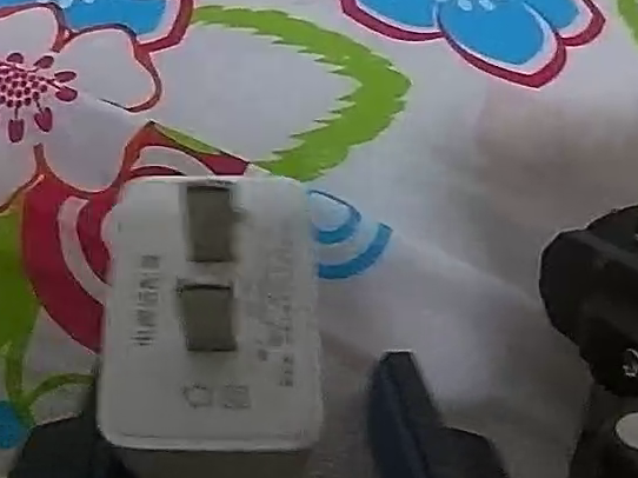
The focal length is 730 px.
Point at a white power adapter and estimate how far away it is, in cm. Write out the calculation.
Location: (214, 342)
Edge pixels: (102, 348), (319, 344)
Size in the image = sqrt((319 - 102)^2 + (348 - 344)^2) = 217 px
Real size: about 2.7 cm
Depth = focal length * real size / size in the image = 730 * 2.7 / 217 = 9.1 cm
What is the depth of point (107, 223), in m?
0.149
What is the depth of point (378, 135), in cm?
16.5
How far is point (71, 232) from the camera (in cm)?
14.7
